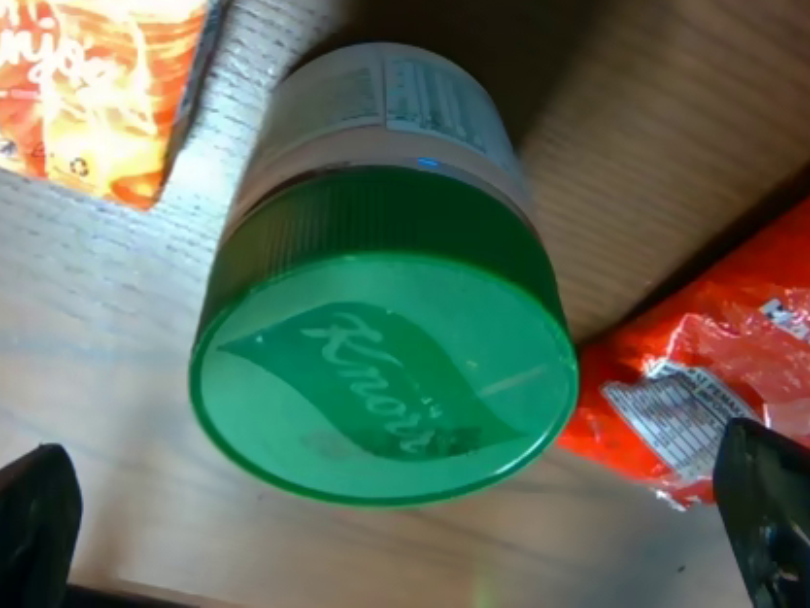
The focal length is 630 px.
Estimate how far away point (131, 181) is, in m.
0.148
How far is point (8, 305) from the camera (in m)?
0.208
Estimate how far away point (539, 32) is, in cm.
15.2
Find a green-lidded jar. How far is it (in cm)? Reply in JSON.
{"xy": [383, 381], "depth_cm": 10.4}
